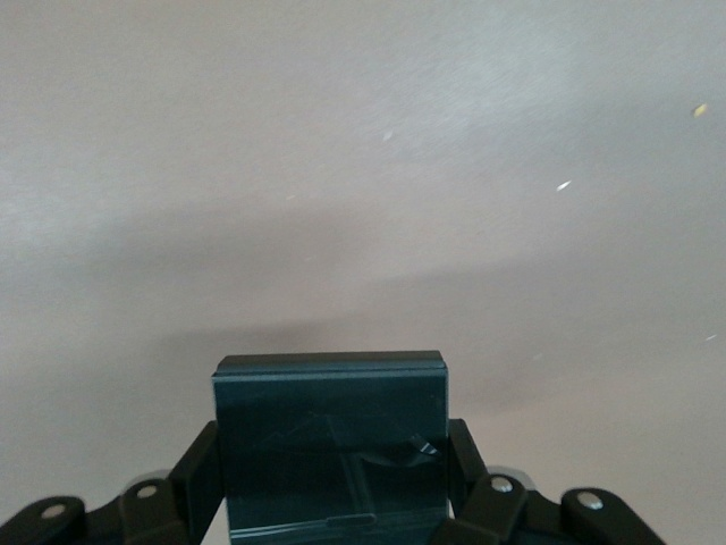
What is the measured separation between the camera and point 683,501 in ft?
0.931

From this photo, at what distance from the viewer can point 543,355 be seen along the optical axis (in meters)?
0.251

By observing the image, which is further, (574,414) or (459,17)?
(574,414)

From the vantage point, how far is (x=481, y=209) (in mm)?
229

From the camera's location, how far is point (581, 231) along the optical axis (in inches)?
9.33

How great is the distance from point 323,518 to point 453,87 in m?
0.193

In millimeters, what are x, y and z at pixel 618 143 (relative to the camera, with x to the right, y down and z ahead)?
(133, -69, 228)

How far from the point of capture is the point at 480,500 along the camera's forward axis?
10.3cm

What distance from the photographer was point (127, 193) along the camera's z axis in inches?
8.26

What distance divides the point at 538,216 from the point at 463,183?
0.148 feet

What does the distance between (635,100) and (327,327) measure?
0.653 feet

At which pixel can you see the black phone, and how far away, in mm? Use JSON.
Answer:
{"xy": [330, 444], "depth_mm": 130}

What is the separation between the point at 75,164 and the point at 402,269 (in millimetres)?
166

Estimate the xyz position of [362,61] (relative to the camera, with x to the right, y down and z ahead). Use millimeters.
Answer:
(-2, -101, 208)

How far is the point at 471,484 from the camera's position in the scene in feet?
0.377

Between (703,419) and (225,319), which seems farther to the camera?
(703,419)

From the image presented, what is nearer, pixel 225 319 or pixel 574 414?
pixel 225 319

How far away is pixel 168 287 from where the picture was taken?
22.1 centimetres
